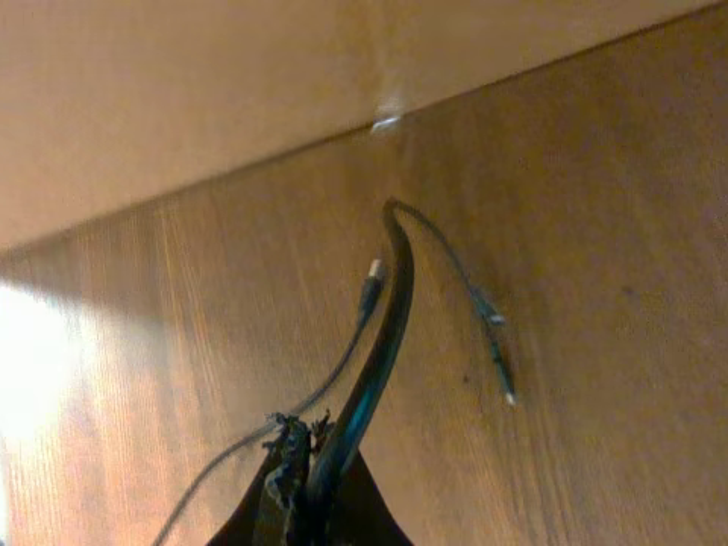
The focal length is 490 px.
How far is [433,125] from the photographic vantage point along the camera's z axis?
1.285 ft

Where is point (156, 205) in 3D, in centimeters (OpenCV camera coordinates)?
(-17.9, -5.8, 41.0)

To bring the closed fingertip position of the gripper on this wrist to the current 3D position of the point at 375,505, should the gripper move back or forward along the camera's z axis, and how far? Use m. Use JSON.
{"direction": "back", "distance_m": 0.031}

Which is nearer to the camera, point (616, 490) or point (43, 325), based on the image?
point (616, 490)

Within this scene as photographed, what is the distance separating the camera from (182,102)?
0.305 m

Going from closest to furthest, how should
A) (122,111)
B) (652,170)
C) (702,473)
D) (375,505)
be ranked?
1. (375,505)
2. (122,111)
3. (702,473)
4. (652,170)

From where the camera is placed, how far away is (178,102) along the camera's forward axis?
0.304 meters

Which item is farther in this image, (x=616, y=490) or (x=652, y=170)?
(x=652, y=170)

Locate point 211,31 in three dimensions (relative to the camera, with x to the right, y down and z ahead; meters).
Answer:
(-0.082, -0.130, 0.258)

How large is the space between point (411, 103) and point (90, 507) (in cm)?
40.2

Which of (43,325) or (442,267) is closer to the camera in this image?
(442,267)

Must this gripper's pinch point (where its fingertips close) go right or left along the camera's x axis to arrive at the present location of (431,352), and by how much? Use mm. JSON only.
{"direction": "right", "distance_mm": 55}

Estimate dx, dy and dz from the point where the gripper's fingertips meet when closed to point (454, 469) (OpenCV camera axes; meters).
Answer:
(0.068, 0.099, 0.243)

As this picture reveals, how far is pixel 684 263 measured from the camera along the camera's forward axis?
34.6cm

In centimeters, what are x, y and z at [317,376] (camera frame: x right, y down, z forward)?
(-3.5, 7.7, 36.3)

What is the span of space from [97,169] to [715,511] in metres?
0.466

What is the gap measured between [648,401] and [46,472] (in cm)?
45.1

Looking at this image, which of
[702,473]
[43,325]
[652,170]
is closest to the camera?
[702,473]

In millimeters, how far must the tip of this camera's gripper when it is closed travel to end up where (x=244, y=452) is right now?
293

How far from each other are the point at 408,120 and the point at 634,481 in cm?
29.6

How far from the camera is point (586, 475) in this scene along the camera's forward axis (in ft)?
1.073

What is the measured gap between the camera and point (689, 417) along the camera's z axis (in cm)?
32.7

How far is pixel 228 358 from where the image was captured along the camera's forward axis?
37.5cm

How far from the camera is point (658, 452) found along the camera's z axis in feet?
1.064

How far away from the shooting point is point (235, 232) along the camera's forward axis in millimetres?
395

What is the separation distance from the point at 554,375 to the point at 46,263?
16.71 inches

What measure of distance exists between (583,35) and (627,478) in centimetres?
30.7
